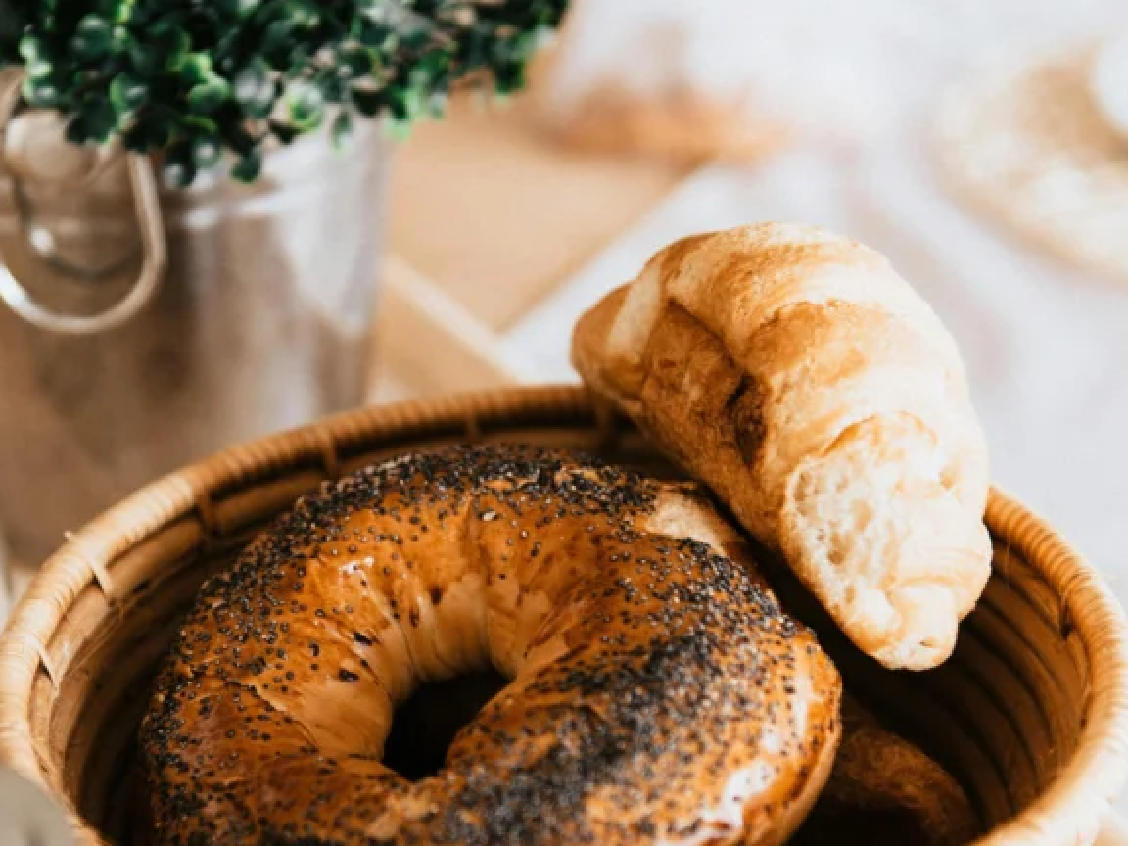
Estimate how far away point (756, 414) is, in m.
0.576
